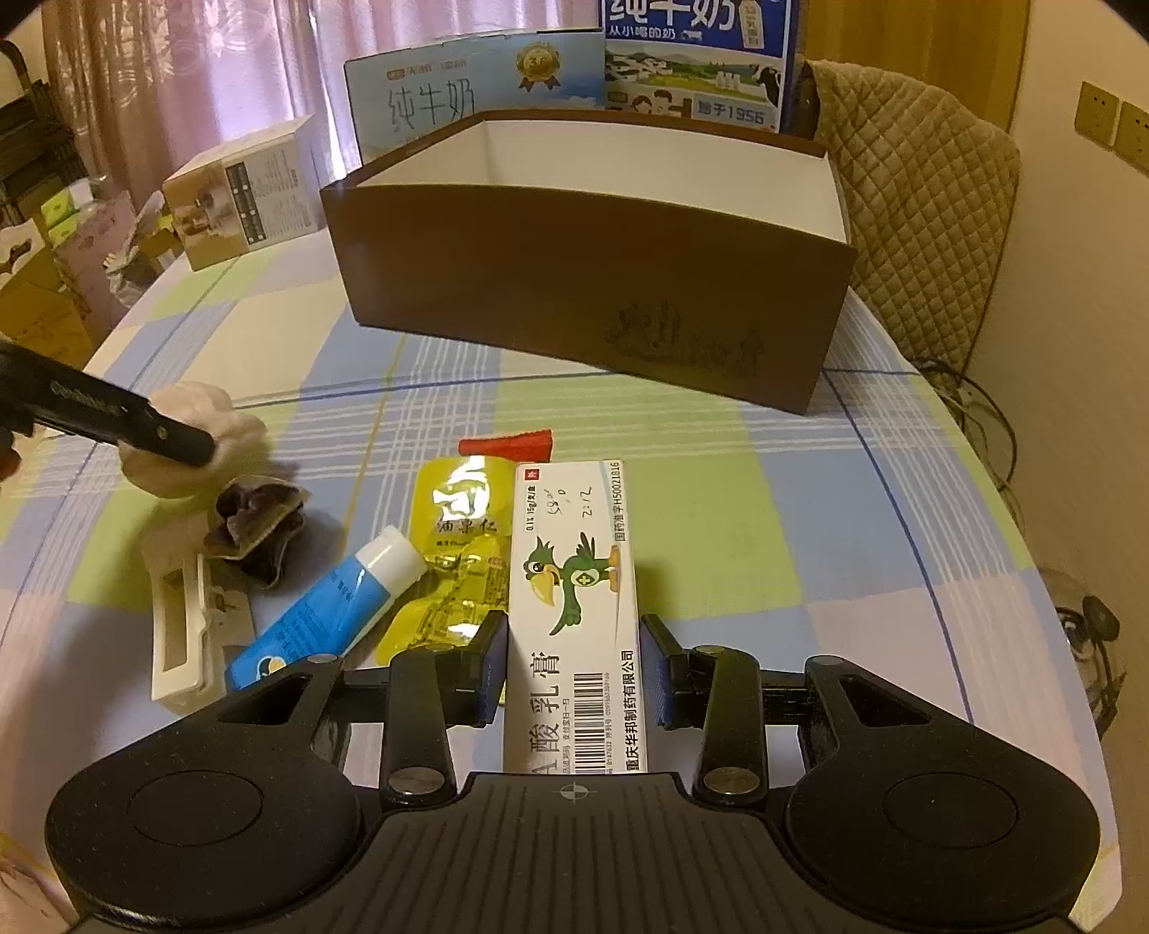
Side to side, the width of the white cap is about 2.6 centimeters.
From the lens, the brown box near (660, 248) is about 25.7 centimeters away.
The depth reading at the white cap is 22.0 centimeters.
